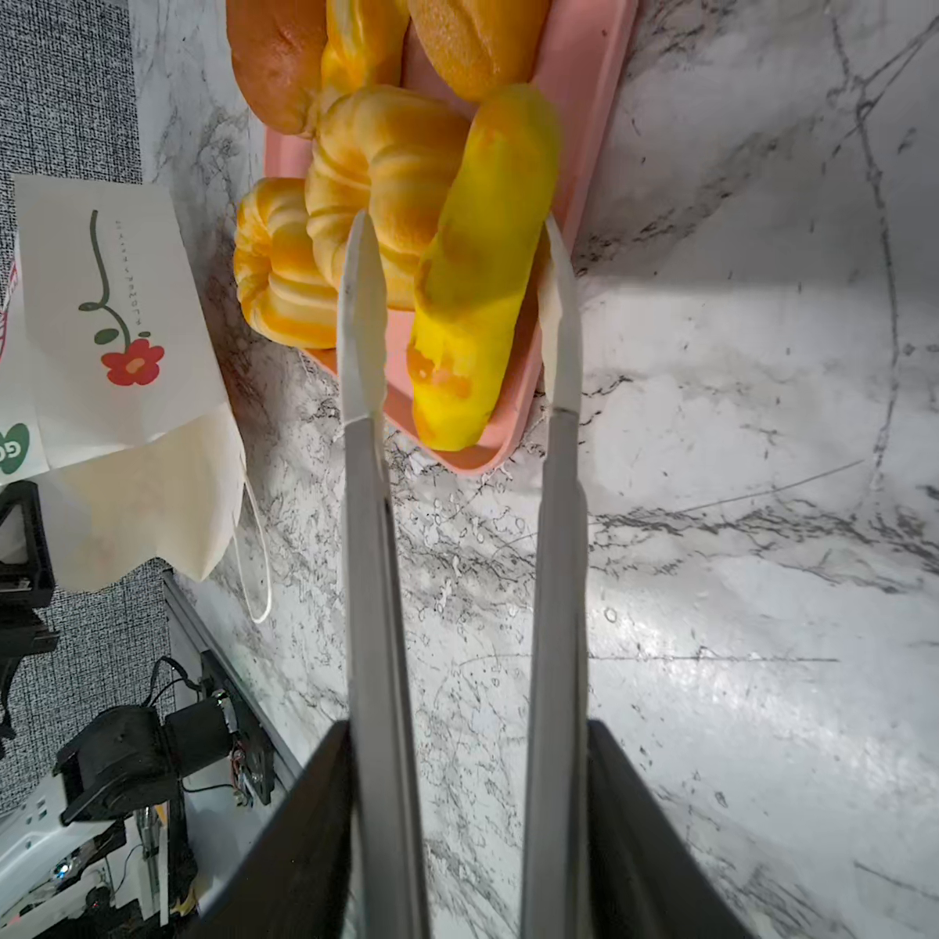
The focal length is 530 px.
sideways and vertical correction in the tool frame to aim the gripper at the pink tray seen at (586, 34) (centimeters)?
right: 4.2 cm, up: 12.7 cm
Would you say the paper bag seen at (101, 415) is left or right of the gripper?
left
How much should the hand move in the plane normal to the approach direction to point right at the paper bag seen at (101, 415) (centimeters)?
left: 23.1 cm, down: 4.3 cm
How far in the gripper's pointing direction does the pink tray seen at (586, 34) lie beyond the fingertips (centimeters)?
around 16.2 cm
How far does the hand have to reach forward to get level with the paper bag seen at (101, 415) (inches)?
around 9.7 in
